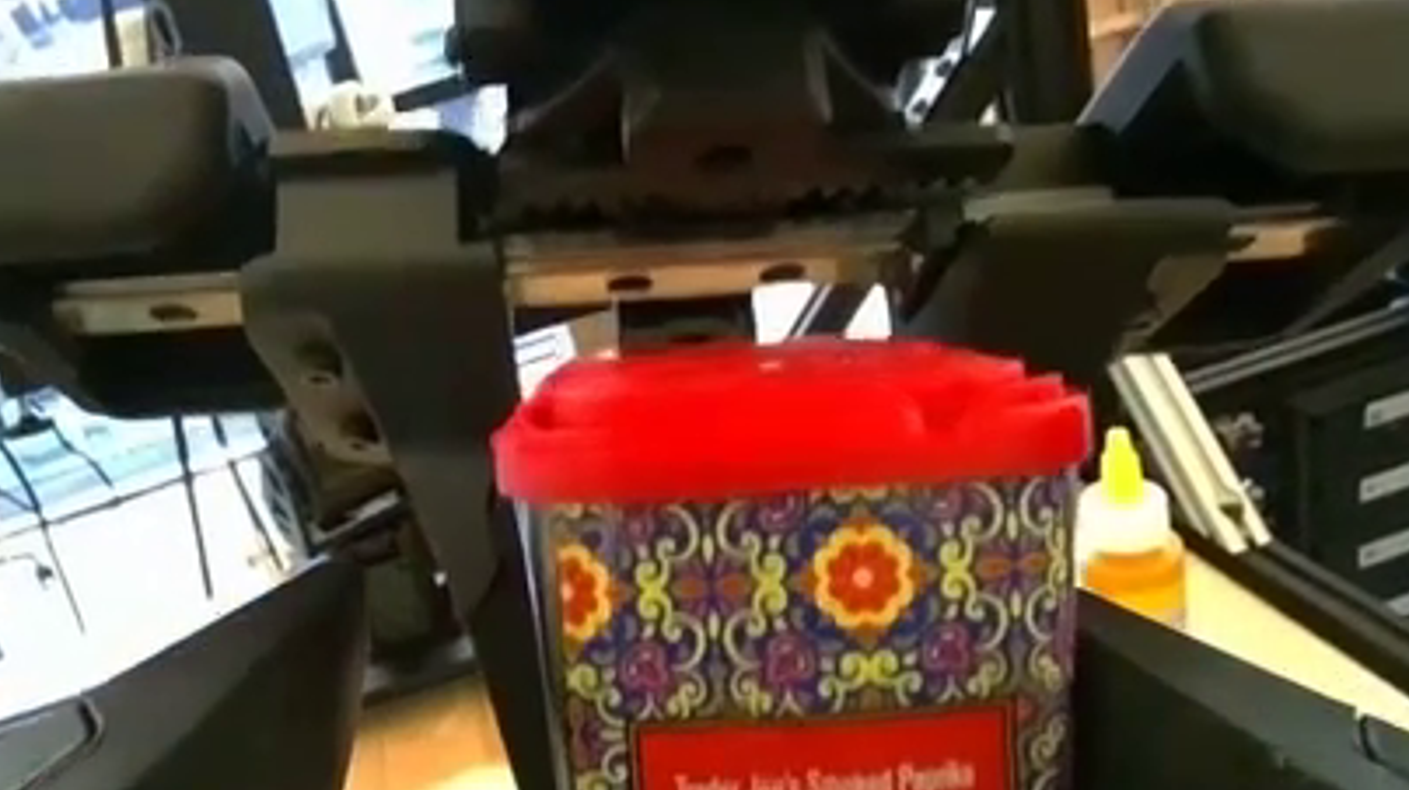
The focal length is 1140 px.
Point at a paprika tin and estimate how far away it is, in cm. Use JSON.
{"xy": [802, 721], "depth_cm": 8.5}
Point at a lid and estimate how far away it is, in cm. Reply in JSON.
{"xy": [795, 414], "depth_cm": 8.5}
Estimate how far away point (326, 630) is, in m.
0.09
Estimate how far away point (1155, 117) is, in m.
0.14
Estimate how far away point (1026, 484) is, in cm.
8.3
